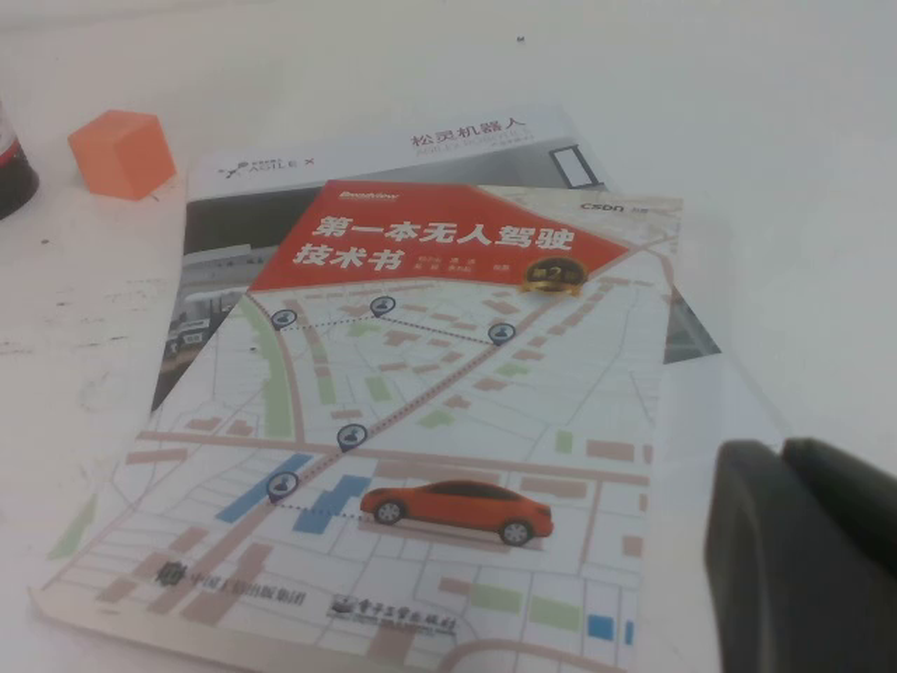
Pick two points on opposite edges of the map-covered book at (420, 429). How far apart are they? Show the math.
True size ≈ 17.7 cm
Endpoints: (162, 404), (653, 453)
Size in the image = √((653 − 162)² + (453 − 404)²) = 493 px
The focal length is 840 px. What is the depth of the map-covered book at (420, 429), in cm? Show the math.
Distance = focal length × true size ÷ size in the image = 840 × 17.7 ÷ 493 = 30.2 cm
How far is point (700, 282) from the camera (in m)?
0.372
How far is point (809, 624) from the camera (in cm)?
7.1
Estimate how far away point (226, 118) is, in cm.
55.5
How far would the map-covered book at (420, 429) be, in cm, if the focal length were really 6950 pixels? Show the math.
Distance = focal length × true size ÷ size in the image = 6950 × 17.7 ÷ 493 = 249.5 cm
